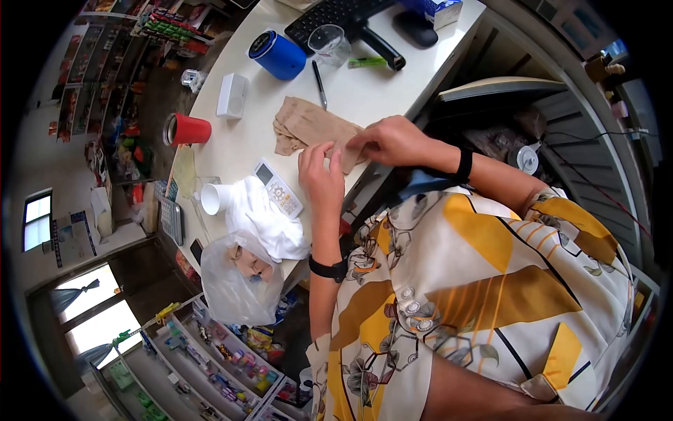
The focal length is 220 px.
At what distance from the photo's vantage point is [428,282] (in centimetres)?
20.6

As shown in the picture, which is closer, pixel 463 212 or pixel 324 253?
pixel 463 212

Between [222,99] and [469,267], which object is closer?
[469,267]

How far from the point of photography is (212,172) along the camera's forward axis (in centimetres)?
55.0

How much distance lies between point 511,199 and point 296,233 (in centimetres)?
42.2

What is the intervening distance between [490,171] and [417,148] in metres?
0.128

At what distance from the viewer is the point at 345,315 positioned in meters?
0.268

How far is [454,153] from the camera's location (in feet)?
0.977

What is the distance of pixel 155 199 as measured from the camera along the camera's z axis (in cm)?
219.0

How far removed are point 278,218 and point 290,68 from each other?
33.1cm

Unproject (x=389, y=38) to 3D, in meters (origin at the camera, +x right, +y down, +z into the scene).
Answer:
(0.110, -0.387, 0.341)

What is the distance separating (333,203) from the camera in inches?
13.87

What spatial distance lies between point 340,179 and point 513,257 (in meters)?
0.285

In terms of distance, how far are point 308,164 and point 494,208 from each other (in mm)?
285

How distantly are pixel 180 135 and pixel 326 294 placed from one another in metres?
0.551

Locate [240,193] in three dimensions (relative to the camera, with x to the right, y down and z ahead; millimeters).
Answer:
(-241, -58, 493)

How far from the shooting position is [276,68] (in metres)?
0.370

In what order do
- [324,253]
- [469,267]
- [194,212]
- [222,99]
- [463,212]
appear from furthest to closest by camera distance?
[194,212] > [222,99] > [324,253] > [463,212] > [469,267]

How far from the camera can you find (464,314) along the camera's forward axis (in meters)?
0.146

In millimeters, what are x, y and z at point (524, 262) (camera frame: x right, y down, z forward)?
(167, 41, 137)

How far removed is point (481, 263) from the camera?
18.1cm

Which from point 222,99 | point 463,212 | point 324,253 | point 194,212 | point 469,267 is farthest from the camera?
point 194,212

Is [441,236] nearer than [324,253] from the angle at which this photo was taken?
Yes
